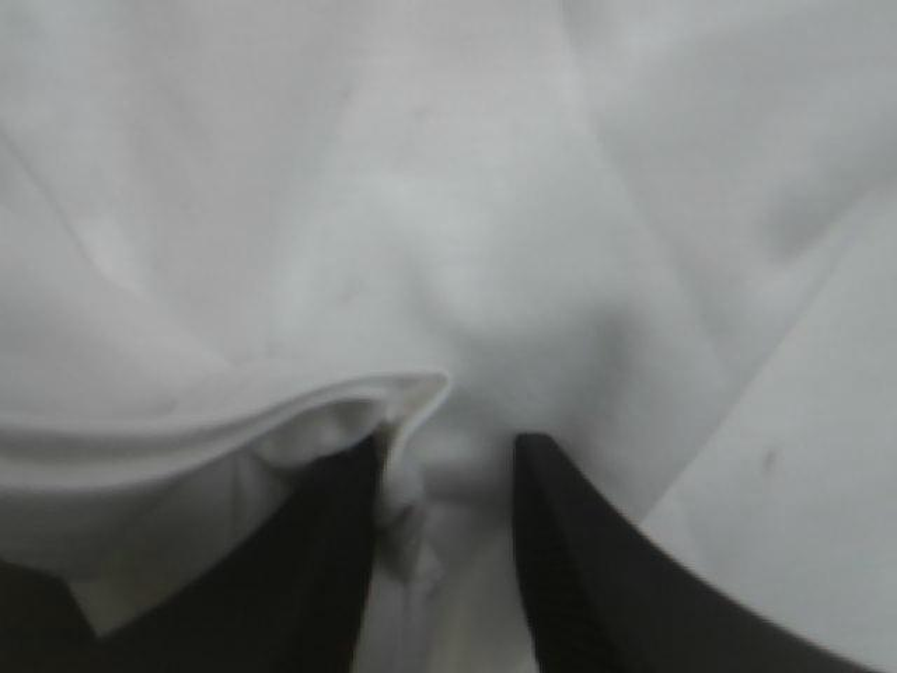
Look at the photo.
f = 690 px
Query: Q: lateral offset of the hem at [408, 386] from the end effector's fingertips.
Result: left by 0.8cm
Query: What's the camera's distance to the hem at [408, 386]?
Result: 12.9cm
